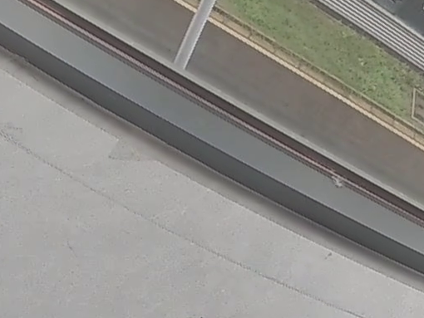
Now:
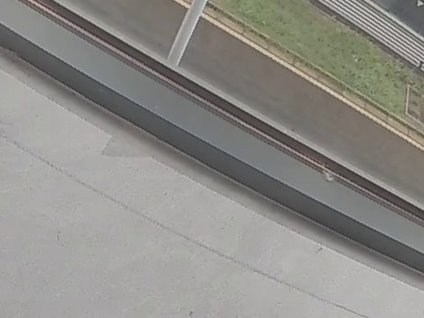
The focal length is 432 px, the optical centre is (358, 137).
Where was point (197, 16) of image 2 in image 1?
[204, 20]
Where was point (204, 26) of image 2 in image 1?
[210, 30]
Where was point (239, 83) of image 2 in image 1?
[247, 88]
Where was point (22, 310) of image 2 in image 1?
[30, 316]
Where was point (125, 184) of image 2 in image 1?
[134, 189]
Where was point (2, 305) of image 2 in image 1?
[11, 310]
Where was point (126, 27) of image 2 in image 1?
[134, 33]
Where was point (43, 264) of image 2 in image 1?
[52, 269]
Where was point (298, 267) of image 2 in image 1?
[306, 272]
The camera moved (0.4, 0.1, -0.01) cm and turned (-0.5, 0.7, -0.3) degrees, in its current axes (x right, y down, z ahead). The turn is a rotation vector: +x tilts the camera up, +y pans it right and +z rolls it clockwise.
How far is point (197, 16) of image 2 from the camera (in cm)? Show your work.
In image 1: (204, 20)
Lens distortion: too large to triangulate
Depth ≈ 56.6 cm
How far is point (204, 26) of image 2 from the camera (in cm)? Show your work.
In image 1: (210, 30)
Lens distortion: too large to triangulate
Depth ≈ 57.4 cm
